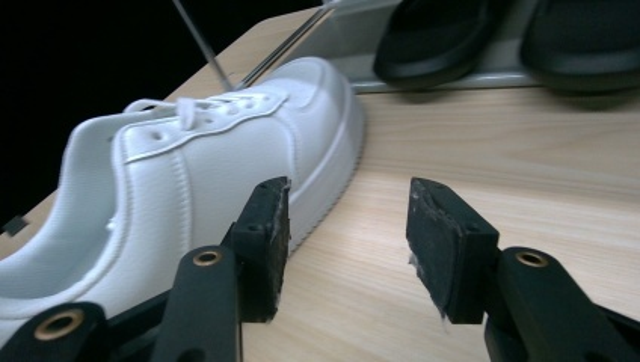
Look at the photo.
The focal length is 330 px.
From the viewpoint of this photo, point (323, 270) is 19 cm away.
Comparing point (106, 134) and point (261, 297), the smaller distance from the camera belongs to point (261, 297).
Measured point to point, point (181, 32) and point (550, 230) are 133 cm apart.
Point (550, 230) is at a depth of 15 cm.
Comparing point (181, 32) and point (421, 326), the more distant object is point (181, 32).
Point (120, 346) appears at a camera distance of 6 cm.
